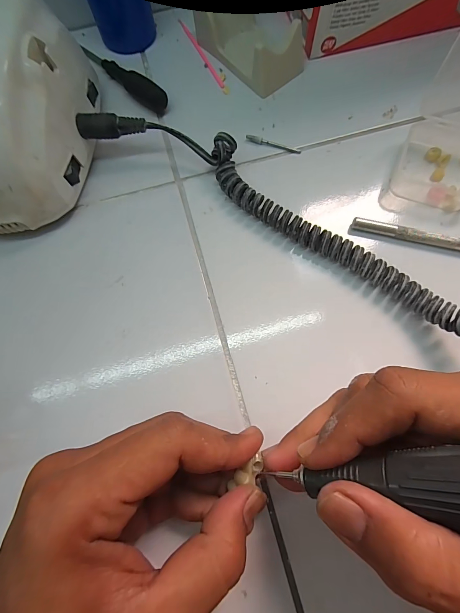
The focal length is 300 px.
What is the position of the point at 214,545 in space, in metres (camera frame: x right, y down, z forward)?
(-0.006, 0.098, 0.123)

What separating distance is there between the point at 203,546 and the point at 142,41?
1.209 feet

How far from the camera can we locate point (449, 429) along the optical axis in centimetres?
10.5

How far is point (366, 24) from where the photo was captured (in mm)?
240

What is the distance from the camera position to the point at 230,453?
13.6 centimetres

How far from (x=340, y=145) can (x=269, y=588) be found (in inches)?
11.43

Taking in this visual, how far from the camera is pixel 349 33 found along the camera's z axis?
245 millimetres

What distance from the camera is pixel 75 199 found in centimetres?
21.7

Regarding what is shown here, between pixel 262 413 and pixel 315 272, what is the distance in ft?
0.326

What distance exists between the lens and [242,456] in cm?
14.1

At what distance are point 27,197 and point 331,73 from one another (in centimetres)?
26.0

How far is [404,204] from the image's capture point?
0.717 feet

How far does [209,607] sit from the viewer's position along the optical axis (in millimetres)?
114

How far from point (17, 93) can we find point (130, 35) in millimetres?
146

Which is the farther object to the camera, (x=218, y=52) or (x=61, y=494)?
(x=218, y=52)

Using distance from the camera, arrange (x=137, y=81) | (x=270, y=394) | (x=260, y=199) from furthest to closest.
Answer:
1. (x=137, y=81)
2. (x=260, y=199)
3. (x=270, y=394)

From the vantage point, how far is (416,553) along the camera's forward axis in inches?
3.59

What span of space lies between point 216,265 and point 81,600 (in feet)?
0.570

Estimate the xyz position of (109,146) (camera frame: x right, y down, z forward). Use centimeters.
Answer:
(-9.6, -12.9, 24.2)

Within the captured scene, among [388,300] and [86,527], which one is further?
[388,300]

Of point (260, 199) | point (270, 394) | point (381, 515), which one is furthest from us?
point (260, 199)

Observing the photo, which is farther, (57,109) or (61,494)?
(57,109)

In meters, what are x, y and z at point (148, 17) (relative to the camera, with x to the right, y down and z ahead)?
(-0.070, -0.250, 0.261)
